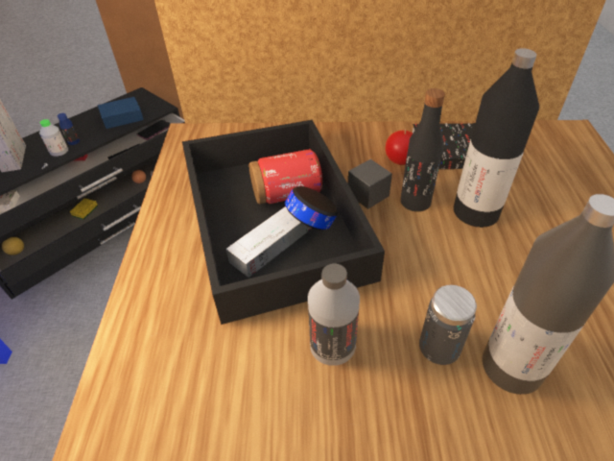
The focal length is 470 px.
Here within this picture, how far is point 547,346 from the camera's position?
53.1cm

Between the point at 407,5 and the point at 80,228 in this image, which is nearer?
the point at 407,5

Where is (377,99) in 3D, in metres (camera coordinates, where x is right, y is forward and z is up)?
(0.183, 1.208, 0.340)

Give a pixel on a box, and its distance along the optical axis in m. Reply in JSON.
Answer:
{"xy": [266, 242], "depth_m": 0.779}

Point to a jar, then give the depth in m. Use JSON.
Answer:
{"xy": [447, 324], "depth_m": 0.587}

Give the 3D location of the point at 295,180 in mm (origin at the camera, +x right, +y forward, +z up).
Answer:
(-19, 848, 90)

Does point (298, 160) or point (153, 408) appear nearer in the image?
point (153, 408)

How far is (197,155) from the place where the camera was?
93.7 cm

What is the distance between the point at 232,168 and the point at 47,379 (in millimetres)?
1208

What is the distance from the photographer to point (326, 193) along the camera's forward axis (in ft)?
2.999

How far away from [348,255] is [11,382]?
60.17 inches

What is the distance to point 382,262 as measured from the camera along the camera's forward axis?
2.390ft

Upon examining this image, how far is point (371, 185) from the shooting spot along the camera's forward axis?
2.771 ft

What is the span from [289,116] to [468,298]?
80.1 centimetres

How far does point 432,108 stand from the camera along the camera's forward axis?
2.412 ft

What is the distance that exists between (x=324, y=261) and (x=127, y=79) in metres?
2.227

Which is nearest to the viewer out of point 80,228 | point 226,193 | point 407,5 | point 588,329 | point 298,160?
point 588,329

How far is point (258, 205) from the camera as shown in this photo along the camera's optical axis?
2.940ft

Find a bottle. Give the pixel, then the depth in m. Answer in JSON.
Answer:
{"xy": [554, 297], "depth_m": 0.476}

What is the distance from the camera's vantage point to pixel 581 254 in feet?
1.460
